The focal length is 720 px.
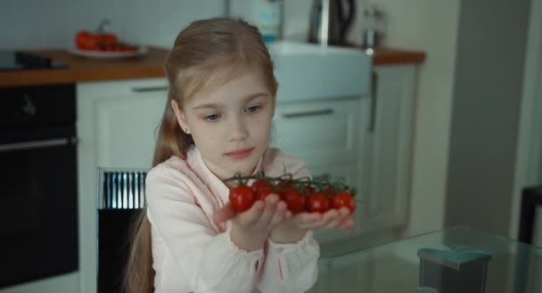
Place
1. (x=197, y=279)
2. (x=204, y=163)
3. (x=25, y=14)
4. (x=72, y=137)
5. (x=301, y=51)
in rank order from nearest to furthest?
(x=197, y=279)
(x=204, y=163)
(x=72, y=137)
(x=25, y=14)
(x=301, y=51)

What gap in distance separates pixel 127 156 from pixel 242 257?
1.45 meters

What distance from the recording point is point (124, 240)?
1.14m

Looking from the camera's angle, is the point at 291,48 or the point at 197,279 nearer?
the point at 197,279

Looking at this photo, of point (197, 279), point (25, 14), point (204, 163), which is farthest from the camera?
point (25, 14)

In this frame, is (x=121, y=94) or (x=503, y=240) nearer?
(x=503, y=240)

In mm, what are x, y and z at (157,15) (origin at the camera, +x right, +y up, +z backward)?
(-460, 528, -2912)

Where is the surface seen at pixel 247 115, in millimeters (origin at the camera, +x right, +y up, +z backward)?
(-35, 45, -1061)

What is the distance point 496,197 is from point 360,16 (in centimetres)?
101

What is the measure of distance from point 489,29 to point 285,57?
35.0 inches

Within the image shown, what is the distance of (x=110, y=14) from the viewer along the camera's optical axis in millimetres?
2795

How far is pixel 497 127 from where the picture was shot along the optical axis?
3010 millimetres

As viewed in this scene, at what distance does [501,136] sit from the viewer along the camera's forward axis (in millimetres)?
3035

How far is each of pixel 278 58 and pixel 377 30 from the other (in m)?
0.79

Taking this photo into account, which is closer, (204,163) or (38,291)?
(204,163)

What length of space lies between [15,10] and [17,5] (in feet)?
0.06

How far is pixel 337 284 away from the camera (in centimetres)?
124

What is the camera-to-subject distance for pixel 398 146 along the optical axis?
9.87 feet

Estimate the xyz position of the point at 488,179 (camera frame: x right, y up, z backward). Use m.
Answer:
(0.92, -0.14, -3.05)

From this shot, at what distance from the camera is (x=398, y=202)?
3.08m

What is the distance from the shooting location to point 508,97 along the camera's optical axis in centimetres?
301

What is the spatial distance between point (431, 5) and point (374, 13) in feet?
1.04

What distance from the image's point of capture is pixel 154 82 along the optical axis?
92.2 inches
